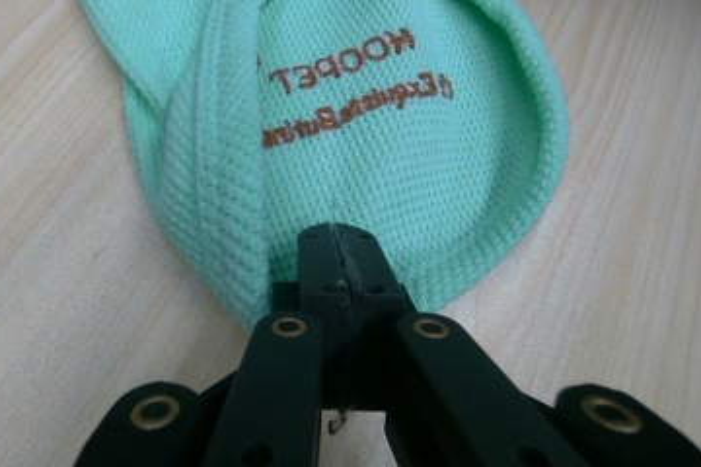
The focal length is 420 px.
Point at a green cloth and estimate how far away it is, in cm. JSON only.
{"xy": [363, 113], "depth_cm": 10.7}
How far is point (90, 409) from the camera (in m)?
0.099
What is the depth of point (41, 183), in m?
0.114
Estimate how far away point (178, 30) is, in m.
0.114
